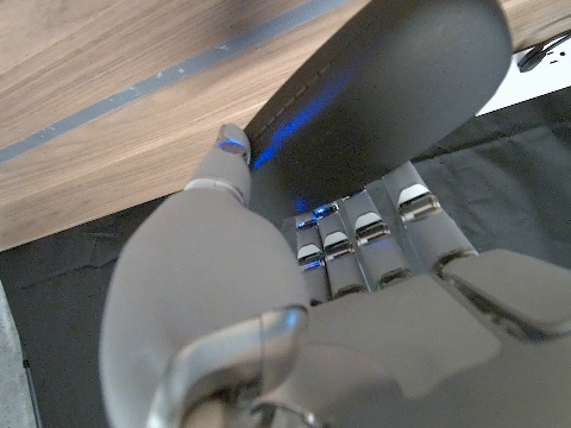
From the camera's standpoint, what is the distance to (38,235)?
62.6cm

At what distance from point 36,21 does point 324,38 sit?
0.245 metres

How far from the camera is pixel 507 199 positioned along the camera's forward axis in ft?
1.682

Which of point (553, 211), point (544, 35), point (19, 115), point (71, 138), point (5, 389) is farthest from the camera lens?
point (5, 389)

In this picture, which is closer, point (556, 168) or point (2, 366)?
point (556, 168)

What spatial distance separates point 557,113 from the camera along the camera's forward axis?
50.2 centimetres

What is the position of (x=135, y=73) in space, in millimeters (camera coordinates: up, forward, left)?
(128, 266, 150)

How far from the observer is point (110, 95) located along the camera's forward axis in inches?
11.24

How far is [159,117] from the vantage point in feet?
1.100

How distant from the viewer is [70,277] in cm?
73.3

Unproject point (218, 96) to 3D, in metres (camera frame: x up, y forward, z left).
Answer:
(0.131, 0.328, 0.083)

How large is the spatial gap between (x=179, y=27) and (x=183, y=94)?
8.2 cm

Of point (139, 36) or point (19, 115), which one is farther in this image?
point (19, 115)

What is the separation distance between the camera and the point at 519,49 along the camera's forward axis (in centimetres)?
38.6

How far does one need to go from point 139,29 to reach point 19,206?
0.444 meters

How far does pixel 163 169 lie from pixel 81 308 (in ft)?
1.812

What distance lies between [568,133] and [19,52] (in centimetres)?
78.6

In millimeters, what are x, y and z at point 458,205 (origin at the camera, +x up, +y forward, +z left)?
(15, 531, -344)

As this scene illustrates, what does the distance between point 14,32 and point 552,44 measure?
560 mm

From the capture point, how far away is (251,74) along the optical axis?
305mm

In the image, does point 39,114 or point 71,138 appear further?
point 71,138

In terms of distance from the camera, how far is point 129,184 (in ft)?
1.603

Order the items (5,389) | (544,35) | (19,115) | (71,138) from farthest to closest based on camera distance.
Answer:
(5,389) → (544,35) → (71,138) → (19,115)
